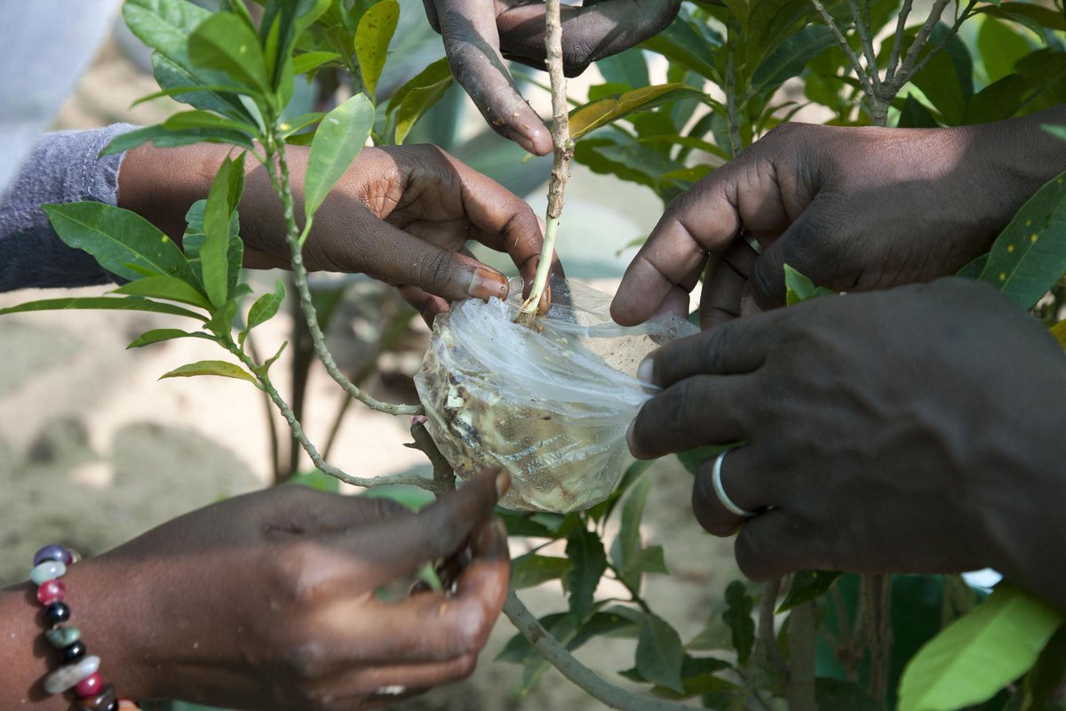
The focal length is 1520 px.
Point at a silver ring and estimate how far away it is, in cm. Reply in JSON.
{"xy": [723, 491], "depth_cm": 49.2}
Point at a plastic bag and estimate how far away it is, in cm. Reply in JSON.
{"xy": [538, 395], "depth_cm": 56.0}
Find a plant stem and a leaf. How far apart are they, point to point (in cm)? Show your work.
Plant stem: pixel (305, 291), depth ≈ 49.3 cm
Leaf: pixel (117, 240), depth ≈ 51.9 cm
Offset across the image ≈ 7.0 cm
Depth offset = 51.9 − 49.3 = 2.6 cm
Straight-line distance = √(offset across the image² + depth offset²) = √(7.0² + 2.6²) = 7.5 cm
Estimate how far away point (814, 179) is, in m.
0.57
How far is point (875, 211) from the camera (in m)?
0.55
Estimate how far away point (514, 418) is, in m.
0.56
